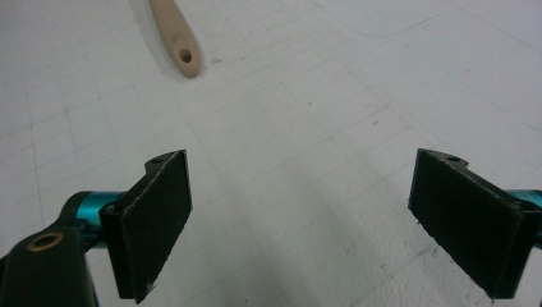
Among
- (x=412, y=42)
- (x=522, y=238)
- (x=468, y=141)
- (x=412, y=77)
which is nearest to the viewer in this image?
(x=522, y=238)

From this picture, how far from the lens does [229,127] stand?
18.0 cm

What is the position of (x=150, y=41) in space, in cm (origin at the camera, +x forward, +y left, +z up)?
(23.3, 10.2, 9.4)

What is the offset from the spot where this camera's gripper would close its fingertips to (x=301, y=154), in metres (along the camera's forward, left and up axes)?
(0.054, -0.009, 0.006)

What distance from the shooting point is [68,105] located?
0.647ft

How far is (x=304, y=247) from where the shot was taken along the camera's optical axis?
0.451 feet

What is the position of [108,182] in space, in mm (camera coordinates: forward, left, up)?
(162, 95, -17)

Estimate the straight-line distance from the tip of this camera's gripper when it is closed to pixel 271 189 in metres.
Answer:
0.046

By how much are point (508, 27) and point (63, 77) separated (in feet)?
1.162

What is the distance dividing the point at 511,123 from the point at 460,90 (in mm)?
36

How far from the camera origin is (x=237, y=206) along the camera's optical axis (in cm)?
15.1

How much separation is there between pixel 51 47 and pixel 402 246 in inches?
11.84

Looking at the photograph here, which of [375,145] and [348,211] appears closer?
[348,211]

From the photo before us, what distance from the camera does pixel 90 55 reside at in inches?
8.93

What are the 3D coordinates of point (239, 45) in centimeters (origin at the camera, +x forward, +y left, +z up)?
(22.4, 2.5, 8.7)

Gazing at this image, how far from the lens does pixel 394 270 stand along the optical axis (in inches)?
5.11

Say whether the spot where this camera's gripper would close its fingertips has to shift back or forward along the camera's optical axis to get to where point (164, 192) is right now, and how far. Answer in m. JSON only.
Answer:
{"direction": "back", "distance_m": 0.034}

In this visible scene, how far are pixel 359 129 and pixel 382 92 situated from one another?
0.124 feet

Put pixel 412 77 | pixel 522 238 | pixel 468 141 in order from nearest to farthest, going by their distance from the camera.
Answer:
pixel 522 238, pixel 468 141, pixel 412 77

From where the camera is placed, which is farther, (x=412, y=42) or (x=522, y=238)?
(x=412, y=42)

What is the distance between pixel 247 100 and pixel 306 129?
1.85 inches

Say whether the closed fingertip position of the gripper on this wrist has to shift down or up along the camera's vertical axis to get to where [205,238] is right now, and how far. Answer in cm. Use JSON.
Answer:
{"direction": "down", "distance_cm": 3.7}

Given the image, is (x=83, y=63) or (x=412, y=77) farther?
(x=83, y=63)

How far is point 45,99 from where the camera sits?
0.661ft

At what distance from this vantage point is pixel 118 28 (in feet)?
0.803

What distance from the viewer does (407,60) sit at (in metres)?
0.206

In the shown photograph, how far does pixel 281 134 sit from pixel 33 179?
0.152 metres
